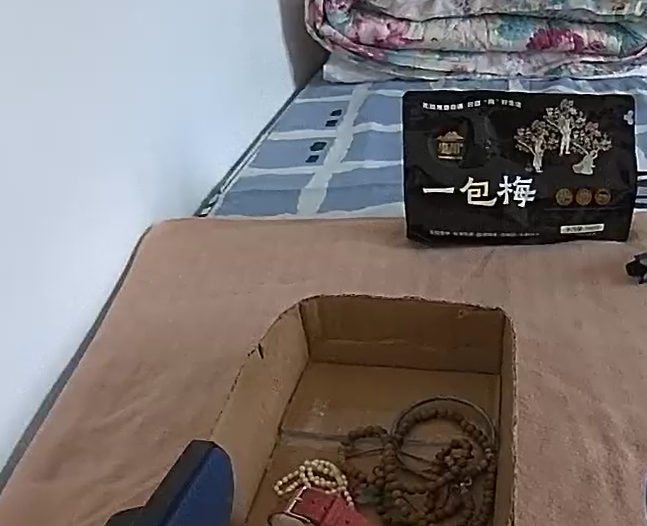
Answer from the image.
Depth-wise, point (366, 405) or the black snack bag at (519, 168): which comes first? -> Point (366, 405), by the look of it.
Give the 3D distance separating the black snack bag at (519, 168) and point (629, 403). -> Best guess: 10.4 in.
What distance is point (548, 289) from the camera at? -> 21.0 in, roughly.
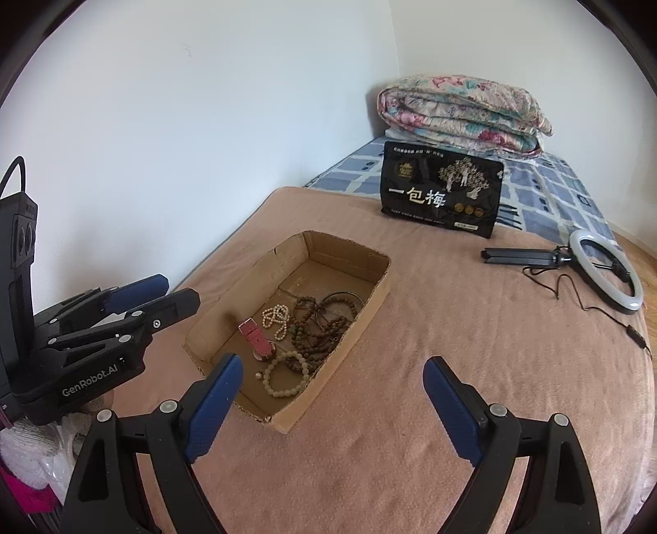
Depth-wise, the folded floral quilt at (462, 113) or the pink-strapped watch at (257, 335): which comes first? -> The pink-strapped watch, by the look of it.
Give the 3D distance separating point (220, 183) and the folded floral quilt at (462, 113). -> Best guess: 36.1 in.
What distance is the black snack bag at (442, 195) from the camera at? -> 16.5 in, roughly.
